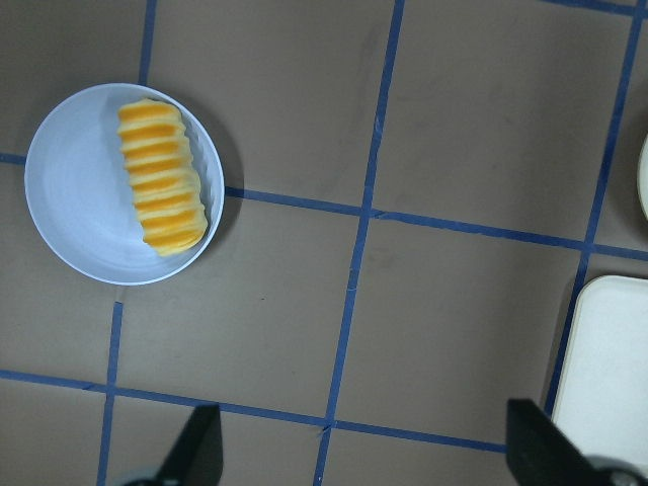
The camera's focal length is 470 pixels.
Operator: Which one is farther, camera-wise: the spot at pixel 417,207 or the spot at pixel 192,464?
Robot: spot at pixel 417,207
Operator: Depth estimate for the spot at pixel 174,104, please. I need it in cm. Number only.
Robot: 46.1
Operator: Judging from the image, how far is the spot at pixel 328,333 from the spot at pixel 174,104 in cm? Number only.
Robot: 28.4
Operator: Say whether the spot at pixel 385,97 is located less than 110 cm from the camera that shot this. (Y/N)
Robot: Y
Operator: If I'm looking through this camera, how far away is the spot at pixel 461,204 in cm? Number only.
Robot: 49.3
